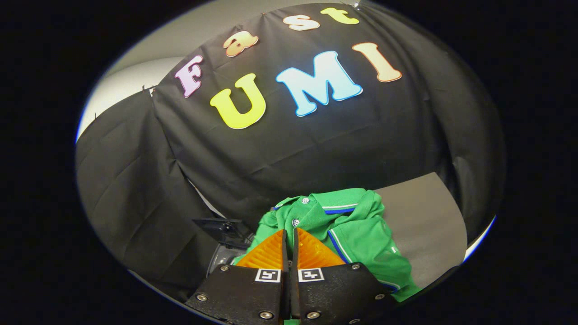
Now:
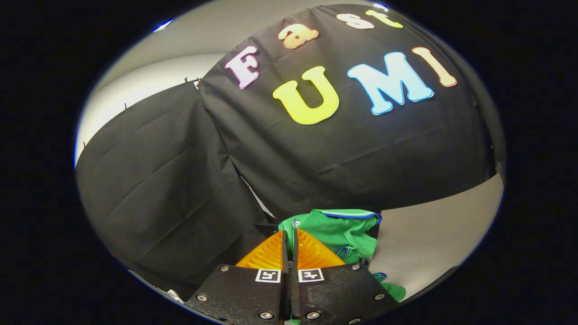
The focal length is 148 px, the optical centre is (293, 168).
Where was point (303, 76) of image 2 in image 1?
[236, 84]
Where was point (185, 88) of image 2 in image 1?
[142, 96]
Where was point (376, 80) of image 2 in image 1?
[302, 82]
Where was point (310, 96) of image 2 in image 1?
[241, 102]
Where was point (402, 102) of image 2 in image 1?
[326, 102]
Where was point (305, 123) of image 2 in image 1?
[237, 127]
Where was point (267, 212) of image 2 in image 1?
[215, 211]
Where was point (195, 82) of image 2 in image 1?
[150, 89]
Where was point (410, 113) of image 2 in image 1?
[335, 112]
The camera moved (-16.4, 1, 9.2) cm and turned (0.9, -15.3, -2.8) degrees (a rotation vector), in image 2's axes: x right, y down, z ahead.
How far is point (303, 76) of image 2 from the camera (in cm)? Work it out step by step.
In image 1: (236, 84)
Lens distortion: too large to triangulate
Depth by eye ≈ 66.2 cm
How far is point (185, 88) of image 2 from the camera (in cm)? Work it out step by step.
In image 1: (142, 96)
Lens distortion: too large to triangulate
Depth by eye ≈ 80.9 cm
